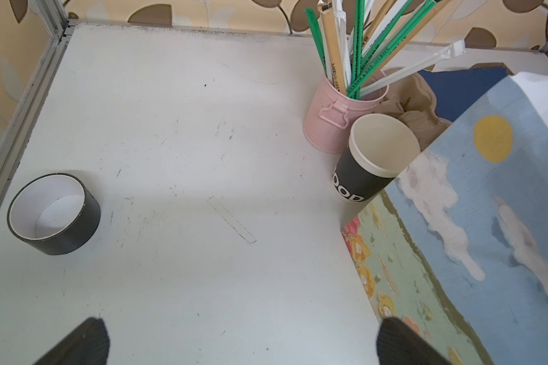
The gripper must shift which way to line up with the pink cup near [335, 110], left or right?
Looks like right.

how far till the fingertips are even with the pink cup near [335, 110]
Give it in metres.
Something like 0.339 metres.

